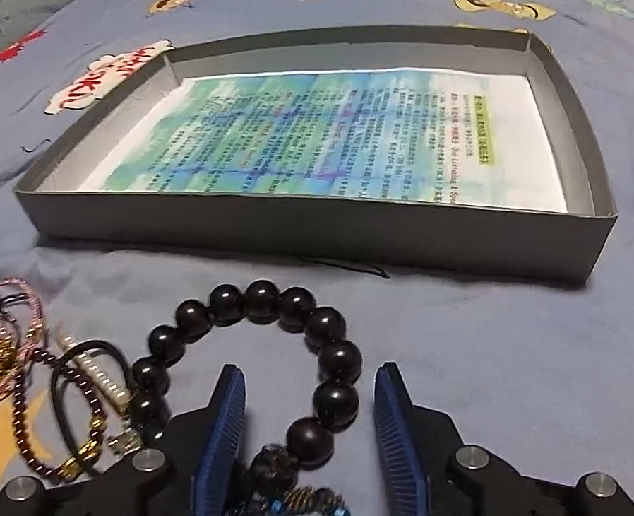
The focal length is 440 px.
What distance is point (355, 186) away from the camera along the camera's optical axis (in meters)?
0.210

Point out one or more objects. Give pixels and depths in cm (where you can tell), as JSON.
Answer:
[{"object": "black bead bracelet", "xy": [267, 295]}, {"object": "shallow grey box", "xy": [311, 245], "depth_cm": 17.0}]

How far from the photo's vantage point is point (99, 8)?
0.645m

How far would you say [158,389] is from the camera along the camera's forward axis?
0.144 m

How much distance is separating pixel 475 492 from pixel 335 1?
1.728 ft

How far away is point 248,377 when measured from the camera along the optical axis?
145mm

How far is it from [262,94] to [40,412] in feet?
0.813

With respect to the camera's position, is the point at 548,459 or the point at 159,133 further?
the point at 159,133

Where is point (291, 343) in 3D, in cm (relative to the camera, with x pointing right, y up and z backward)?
(-0.9, -3.0, -15.2)

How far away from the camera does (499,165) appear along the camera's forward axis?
20.5 cm

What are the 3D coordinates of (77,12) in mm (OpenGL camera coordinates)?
(-462, 485, -654)

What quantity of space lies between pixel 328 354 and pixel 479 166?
13.0 cm

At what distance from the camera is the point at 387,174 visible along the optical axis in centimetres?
21.2

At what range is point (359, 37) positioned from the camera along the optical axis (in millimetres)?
283

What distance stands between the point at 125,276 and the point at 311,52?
214 mm

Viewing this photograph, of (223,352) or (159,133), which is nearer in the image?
(223,352)

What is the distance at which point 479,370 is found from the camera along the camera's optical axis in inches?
5.15

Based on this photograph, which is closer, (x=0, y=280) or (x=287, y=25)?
(x=0, y=280)
